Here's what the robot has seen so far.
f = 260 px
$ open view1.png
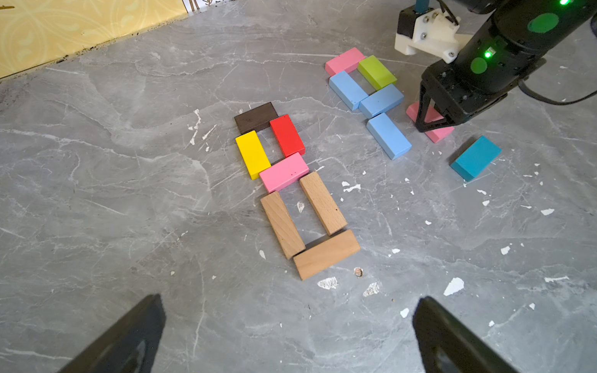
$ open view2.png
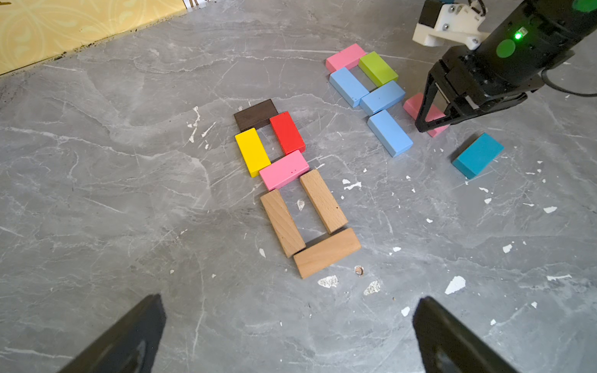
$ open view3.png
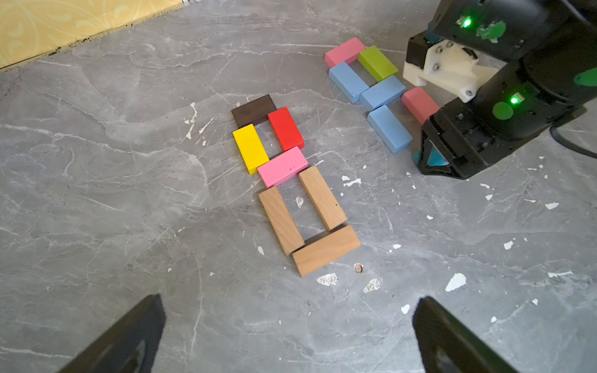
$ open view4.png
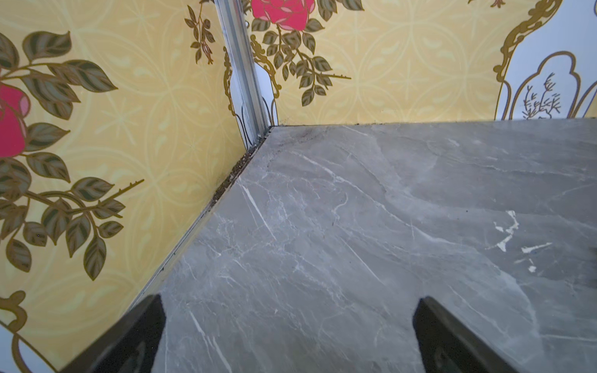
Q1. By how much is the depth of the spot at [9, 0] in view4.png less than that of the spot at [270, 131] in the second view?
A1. 0.174 m

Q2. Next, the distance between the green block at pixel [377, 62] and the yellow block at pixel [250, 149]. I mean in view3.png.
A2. 0.224 m

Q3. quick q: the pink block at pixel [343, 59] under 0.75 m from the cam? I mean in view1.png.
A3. Yes

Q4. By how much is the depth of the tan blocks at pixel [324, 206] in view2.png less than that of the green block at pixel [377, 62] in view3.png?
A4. 0.062 m

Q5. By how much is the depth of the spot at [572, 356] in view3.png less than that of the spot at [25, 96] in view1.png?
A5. 0.118 m

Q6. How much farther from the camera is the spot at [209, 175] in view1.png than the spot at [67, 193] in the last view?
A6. 0.094 m

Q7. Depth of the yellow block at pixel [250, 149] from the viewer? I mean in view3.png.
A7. 0.334 m

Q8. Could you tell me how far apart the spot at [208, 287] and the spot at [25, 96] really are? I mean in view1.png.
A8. 0.441 m

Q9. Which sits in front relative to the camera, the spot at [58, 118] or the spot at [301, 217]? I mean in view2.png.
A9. The spot at [301, 217]

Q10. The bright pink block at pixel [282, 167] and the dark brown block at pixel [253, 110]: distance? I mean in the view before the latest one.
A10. 0.093 m

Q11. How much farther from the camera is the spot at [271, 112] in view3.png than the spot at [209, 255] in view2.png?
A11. 0.047 m

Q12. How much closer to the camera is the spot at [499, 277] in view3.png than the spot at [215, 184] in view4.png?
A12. 0.179 m

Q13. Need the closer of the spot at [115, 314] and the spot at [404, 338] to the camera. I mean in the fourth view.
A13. The spot at [404, 338]

